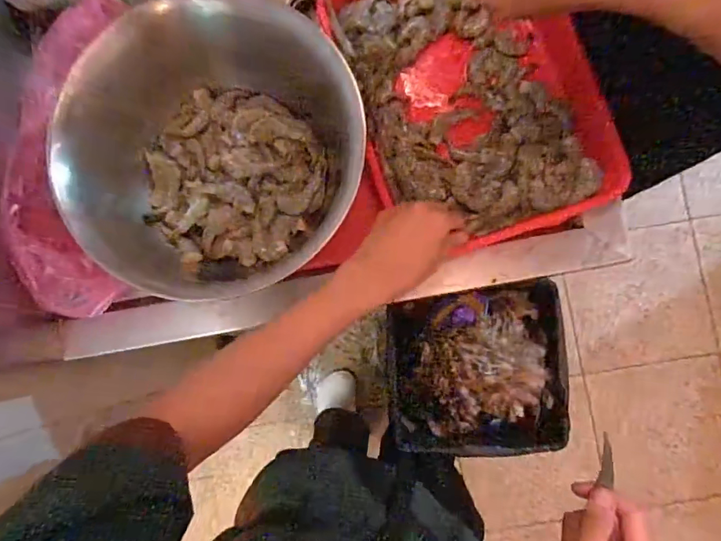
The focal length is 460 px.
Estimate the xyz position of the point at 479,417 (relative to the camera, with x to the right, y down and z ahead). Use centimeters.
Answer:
(23.8, 29.8, 91.7)

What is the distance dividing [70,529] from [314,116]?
1.495 feet

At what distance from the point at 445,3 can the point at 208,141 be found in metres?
0.336

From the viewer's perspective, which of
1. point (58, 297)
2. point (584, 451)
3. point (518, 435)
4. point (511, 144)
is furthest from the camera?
point (584, 451)

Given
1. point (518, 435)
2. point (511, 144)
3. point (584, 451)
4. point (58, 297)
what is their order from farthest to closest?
point (584, 451) → point (518, 435) → point (511, 144) → point (58, 297)

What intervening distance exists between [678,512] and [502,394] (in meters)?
0.914

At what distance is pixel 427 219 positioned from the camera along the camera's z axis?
18.09 inches

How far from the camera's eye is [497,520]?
50.38 inches

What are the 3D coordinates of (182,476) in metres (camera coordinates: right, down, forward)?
(-0.133, 0.155, 0.332)

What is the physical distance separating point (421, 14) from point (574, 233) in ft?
1.077

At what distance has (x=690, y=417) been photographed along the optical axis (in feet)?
4.508

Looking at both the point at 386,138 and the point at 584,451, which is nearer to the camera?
the point at 386,138

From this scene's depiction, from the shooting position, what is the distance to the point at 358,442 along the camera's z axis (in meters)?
1.031

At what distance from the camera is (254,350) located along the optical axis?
16.57 inches

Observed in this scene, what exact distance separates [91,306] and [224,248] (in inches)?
6.25

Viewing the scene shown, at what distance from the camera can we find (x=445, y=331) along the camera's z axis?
2.996ft

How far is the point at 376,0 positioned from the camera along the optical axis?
580mm

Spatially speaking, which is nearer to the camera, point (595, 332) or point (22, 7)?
point (22, 7)

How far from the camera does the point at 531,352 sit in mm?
898

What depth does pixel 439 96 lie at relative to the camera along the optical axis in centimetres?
58.1

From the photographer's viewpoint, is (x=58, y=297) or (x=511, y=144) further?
(x=511, y=144)

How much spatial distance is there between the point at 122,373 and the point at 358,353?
81.0cm

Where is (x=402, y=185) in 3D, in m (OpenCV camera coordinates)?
(0.050, -0.102, 0.564)
